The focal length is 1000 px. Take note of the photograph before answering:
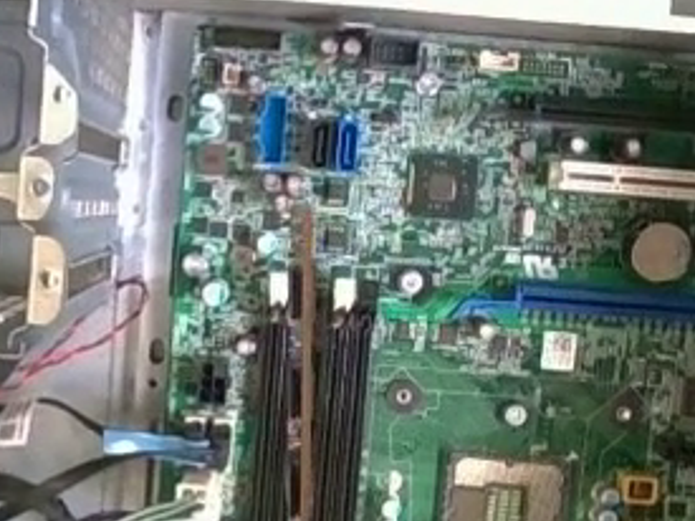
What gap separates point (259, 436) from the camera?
1.092ft

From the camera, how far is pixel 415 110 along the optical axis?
1.109 ft

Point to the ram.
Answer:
(302, 398)

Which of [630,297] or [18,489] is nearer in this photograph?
[18,489]

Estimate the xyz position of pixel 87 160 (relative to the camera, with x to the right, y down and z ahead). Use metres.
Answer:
(-0.067, -0.026, 0.251)

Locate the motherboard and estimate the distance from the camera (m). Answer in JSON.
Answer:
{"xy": [605, 418], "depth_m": 0.352}

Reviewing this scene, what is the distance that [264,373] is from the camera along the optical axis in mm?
332

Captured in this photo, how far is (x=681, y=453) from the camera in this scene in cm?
35.6

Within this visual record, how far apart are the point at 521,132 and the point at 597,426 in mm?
103

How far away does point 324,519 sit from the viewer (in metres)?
0.338

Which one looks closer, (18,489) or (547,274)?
(18,489)

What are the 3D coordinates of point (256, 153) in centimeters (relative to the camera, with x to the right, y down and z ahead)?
(-3.1, -3.6, 33.2)

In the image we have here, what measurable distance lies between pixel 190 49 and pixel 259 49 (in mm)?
24

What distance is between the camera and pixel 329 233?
0.337 metres

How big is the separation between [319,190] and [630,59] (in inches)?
4.39

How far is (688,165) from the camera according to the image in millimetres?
344

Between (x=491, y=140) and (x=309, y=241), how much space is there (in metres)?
0.070

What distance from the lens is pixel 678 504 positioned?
1.171 ft

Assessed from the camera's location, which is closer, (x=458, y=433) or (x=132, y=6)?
(x=132, y=6)
